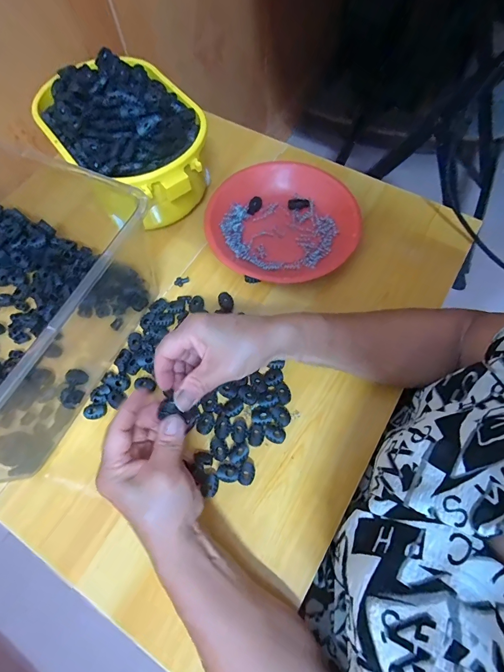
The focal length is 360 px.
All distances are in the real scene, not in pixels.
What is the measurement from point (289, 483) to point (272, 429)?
0.054 metres

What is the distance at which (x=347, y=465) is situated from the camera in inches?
14.25

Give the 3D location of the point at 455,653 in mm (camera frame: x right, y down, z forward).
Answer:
(101, 157, 178)

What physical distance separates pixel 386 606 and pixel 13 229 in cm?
53.8

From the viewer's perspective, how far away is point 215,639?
26.6 centimetres

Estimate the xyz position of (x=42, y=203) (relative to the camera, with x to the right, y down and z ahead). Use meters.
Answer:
(-0.281, -0.178, 0.484)

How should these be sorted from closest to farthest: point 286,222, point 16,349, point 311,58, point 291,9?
point 16,349 → point 286,222 → point 291,9 → point 311,58

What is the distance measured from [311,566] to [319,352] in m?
0.194

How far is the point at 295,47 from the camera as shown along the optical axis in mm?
1090

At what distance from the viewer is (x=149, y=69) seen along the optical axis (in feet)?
1.528

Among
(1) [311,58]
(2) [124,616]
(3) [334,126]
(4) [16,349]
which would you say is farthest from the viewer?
(3) [334,126]

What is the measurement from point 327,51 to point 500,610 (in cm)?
132.0

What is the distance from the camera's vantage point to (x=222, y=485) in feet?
1.152

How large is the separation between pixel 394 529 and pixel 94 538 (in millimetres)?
276

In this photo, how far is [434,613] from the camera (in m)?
0.194

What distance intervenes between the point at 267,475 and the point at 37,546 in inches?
8.79

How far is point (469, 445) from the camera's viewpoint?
21.8cm

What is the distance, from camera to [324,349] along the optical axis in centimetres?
33.8

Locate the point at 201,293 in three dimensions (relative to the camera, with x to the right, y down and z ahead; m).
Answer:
(-0.065, -0.053, 0.458)

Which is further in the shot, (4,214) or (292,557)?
(4,214)

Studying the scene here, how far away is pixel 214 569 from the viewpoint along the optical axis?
0.931ft

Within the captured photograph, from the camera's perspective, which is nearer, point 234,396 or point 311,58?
point 234,396
